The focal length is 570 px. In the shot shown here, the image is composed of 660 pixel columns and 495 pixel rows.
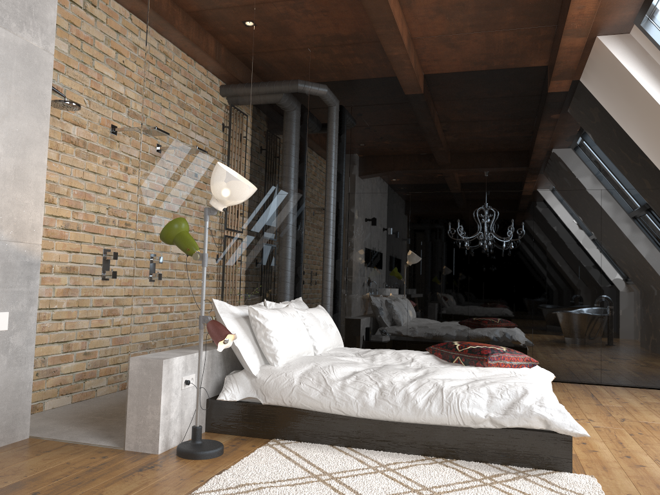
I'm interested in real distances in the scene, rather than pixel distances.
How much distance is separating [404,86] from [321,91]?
94 cm

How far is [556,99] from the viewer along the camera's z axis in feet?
20.1

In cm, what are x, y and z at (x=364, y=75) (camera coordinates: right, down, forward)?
(40, -200, 662)

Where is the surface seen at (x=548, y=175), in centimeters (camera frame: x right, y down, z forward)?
(232, -77, 609)

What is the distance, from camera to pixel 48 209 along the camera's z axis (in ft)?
12.9

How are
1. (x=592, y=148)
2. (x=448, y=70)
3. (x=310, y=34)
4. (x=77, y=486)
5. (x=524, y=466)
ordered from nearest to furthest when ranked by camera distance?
(x=77, y=486)
(x=524, y=466)
(x=310, y=34)
(x=592, y=148)
(x=448, y=70)

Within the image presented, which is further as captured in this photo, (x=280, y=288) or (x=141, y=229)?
(x=280, y=288)

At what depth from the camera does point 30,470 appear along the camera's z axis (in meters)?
2.71

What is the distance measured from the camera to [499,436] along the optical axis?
119 inches

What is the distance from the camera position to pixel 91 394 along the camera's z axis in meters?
4.37

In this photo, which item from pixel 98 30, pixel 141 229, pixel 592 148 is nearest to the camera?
pixel 141 229

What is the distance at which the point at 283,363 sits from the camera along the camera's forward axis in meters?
3.58

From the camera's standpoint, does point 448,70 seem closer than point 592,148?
No

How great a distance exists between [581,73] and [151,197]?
4.70 metres

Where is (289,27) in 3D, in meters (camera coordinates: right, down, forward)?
(-0.38, -2.08, 5.40)

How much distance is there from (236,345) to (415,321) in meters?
3.25

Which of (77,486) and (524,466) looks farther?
(524,466)

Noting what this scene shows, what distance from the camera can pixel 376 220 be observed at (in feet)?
21.6

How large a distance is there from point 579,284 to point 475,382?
3.22 meters

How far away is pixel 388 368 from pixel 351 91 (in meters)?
4.12

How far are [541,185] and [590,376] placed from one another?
2.04 metres

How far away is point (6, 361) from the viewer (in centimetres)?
309

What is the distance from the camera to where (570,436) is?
2921mm
